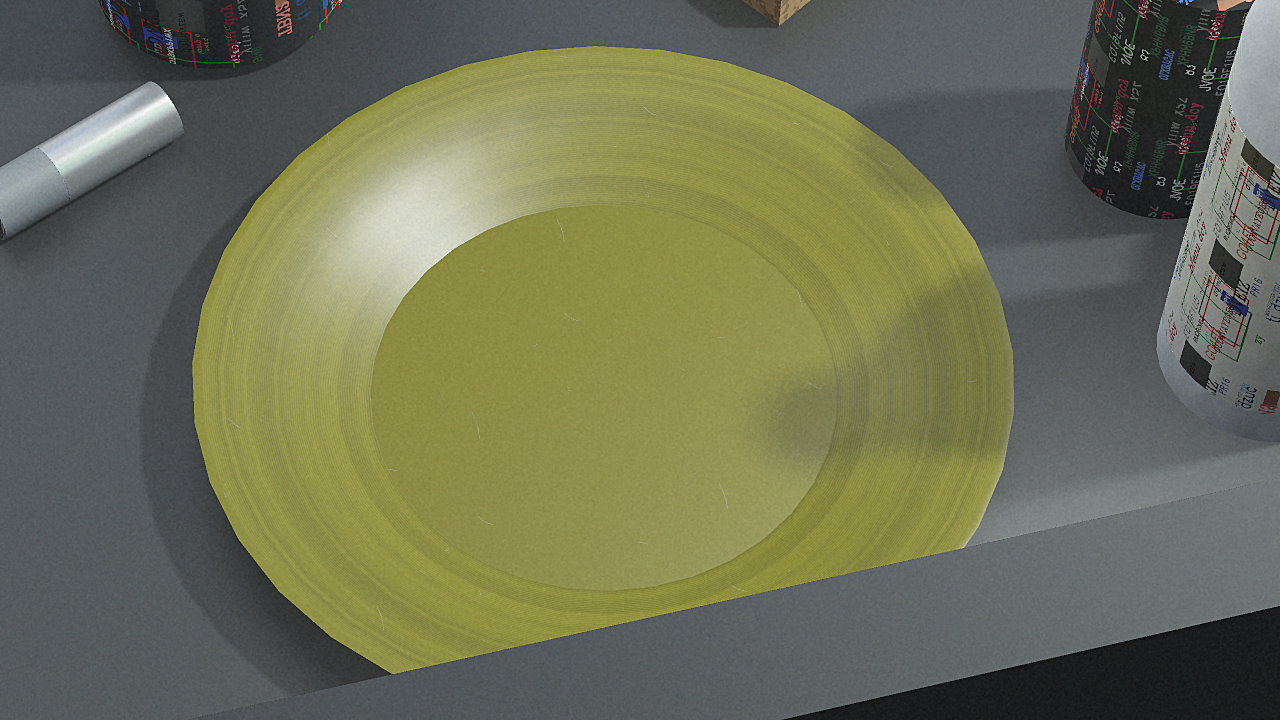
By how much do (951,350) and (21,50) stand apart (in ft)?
1.104

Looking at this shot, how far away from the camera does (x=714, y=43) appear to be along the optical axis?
3.362 feet

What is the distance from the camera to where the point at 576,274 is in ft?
3.155

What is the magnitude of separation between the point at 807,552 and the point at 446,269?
15.7cm

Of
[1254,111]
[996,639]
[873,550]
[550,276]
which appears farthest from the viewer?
[550,276]

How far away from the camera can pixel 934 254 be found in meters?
0.952

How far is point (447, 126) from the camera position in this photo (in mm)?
981

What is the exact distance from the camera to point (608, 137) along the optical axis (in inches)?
38.79

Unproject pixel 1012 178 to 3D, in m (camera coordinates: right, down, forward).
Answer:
(0.124, -0.061, 0.993)

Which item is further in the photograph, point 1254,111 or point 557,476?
point 557,476

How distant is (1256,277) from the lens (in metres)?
0.875

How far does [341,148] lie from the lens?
3.181ft

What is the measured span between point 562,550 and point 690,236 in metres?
0.127

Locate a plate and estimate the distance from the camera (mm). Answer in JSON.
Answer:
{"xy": [593, 355], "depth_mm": 944}

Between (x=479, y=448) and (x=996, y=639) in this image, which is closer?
(x=996, y=639)

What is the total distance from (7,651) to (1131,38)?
389mm

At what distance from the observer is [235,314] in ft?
3.058

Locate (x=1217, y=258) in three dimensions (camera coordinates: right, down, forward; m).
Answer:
(0.172, -0.030, 0.884)
